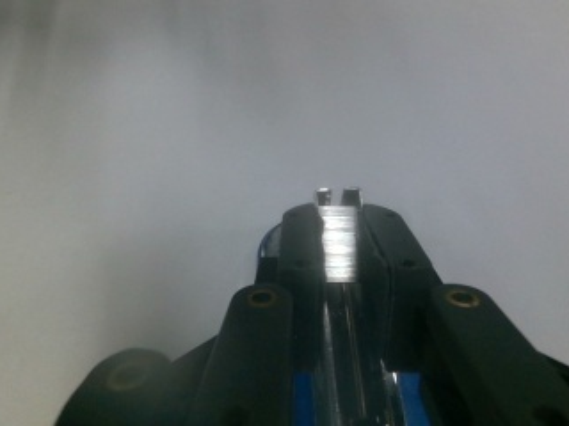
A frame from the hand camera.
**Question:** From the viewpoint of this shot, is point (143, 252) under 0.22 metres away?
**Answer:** yes

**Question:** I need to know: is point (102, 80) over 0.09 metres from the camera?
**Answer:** yes

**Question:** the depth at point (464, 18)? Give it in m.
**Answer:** approx. 0.221 metres

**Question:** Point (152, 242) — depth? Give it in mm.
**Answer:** approx. 161 millimetres

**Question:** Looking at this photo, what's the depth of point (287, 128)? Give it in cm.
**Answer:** approx. 18.7 centimetres

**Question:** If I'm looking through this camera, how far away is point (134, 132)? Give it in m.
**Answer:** approx. 0.191 metres

